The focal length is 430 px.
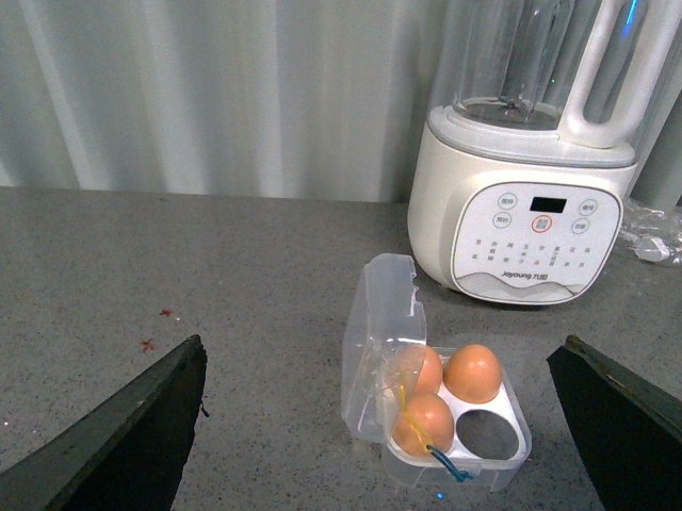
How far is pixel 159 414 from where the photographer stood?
0.08 m

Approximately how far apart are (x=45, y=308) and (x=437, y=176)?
1.384 feet

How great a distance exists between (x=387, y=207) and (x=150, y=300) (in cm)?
38.6

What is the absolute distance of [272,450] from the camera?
1.014ft

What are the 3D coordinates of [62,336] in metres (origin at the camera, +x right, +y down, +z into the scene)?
(-0.262, 0.071, 0.398)

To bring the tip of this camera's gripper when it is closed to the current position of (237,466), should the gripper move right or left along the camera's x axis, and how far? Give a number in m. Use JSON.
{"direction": "left", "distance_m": 0.081}

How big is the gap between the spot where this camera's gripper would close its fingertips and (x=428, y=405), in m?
0.20

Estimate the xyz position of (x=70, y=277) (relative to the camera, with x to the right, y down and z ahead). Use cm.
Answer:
(-30.6, 1.7, 47.9)

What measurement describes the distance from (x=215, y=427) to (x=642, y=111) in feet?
1.47

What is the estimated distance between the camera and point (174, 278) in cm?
48.6

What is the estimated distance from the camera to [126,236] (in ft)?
1.85

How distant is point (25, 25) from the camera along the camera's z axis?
1.806 feet

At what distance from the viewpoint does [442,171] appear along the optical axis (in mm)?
419

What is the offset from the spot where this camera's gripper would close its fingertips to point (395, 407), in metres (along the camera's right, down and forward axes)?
(0.026, 0.069, 0.162)

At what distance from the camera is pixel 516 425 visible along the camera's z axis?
300 millimetres

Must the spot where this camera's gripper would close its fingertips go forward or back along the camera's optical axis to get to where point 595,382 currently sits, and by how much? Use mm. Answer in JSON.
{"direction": "back", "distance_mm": 17}

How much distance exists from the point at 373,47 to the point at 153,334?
44.8cm

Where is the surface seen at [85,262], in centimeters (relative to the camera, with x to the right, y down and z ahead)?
(-30.5, 0.0, 50.6)

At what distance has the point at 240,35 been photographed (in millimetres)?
563

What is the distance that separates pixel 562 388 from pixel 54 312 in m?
0.47

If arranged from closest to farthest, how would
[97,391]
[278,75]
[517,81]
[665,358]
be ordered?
[97,391] → [665,358] → [517,81] → [278,75]

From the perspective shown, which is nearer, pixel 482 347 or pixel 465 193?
pixel 482 347

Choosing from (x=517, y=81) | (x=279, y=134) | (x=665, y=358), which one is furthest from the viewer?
(x=279, y=134)

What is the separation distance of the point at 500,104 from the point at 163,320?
428mm

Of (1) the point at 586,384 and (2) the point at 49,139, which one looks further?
(2) the point at 49,139

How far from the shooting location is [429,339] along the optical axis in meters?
0.42
